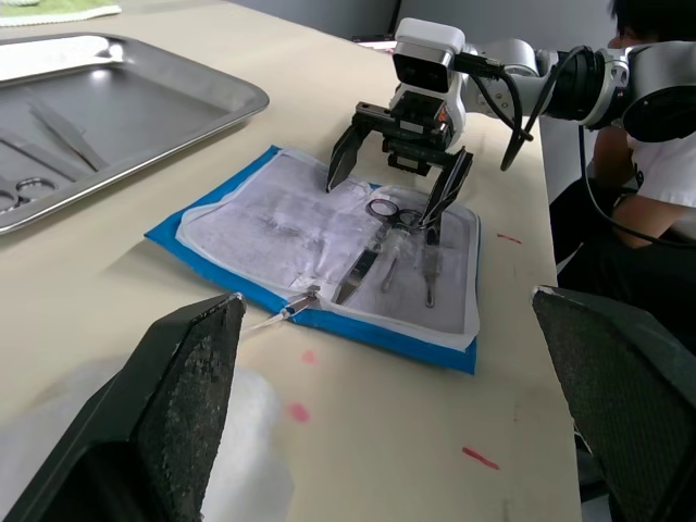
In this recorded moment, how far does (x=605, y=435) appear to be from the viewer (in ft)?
0.24

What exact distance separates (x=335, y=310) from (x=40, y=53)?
390mm

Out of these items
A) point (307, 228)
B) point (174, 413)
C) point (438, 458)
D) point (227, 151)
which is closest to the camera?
point (174, 413)

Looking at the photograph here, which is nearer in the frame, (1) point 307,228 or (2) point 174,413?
(2) point 174,413

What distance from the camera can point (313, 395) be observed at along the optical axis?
0.613ft

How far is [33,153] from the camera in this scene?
0.29m

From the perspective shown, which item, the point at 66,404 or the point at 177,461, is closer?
the point at 177,461

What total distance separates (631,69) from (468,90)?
0.450ft

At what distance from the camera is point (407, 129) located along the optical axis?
0.34 meters

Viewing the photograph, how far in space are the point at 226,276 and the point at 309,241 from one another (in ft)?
0.20

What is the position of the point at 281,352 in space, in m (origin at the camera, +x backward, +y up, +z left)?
(-0.200, -0.044, 0.032)

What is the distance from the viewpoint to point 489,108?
0.36 meters

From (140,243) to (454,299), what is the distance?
0.18 m

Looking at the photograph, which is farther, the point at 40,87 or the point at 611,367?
the point at 40,87

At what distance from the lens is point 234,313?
9.7cm

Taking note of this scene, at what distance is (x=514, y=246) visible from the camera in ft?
1.05

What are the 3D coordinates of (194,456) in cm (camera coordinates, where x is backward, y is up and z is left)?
(-7.1, -3.3, 2.6)

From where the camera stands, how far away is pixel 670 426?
6.0 cm

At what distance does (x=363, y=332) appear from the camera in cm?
21.7

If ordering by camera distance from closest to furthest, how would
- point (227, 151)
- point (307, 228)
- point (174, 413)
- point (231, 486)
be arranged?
1. point (174, 413)
2. point (231, 486)
3. point (307, 228)
4. point (227, 151)

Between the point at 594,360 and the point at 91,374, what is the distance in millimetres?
171

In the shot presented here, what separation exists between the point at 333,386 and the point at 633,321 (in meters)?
0.14

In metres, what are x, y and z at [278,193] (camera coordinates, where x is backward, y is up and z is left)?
(-0.305, 0.047, 0.050)
